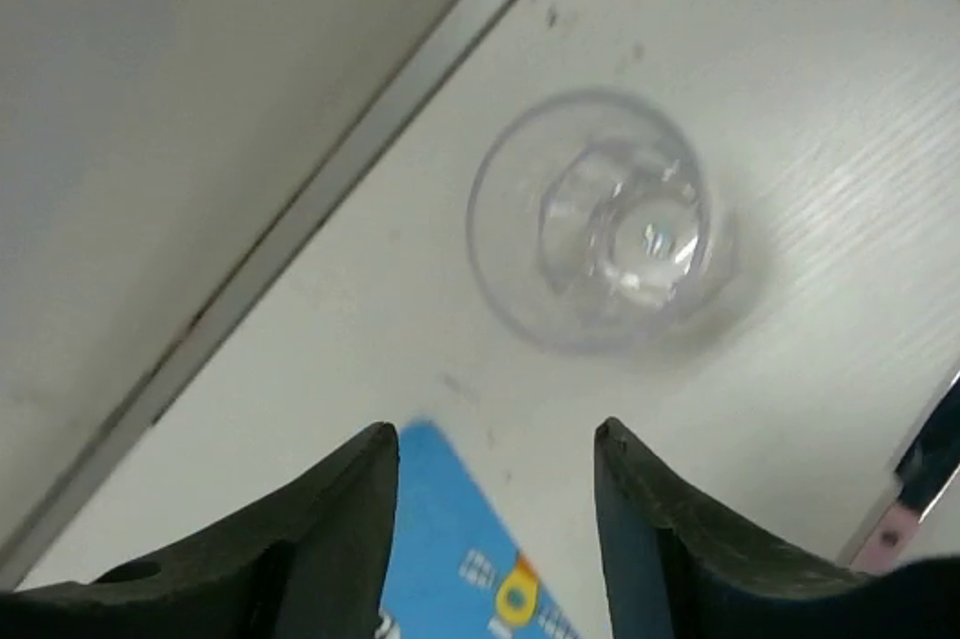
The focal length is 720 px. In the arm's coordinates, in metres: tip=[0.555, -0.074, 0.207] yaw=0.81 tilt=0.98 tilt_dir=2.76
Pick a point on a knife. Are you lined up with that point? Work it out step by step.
Knife: pixel (948, 435)
Spot straight below the gripper: (710, 392)
Offset right in the image ≈ 0.087 m
Offset up in the image ≈ -0.014 m
Image right, in the arm's axes = (cos(yaw), sin(yaw)) = (cos(0.81), sin(0.81)) = (0.689, 0.724)
Image up, in the arm's axes = (-sin(yaw), cos(yaw)) = (-0.724, 0.689)
Move = offset right * image right + offset up * image up = 0.087 * (0.689, 0.724) + (-0.014) * (-0.724, 0.689) = (0.070, 0.053) m
Goal = tip + move = (0.555, -0.074) + (0.070, 0.053) = (0.625, -0.021) m
Distance to move = sqrt(0.070^2 + 0.053^2) = 0.088 m
Lined up (within 0.02 m)? 0.088 >= 0.02, so no
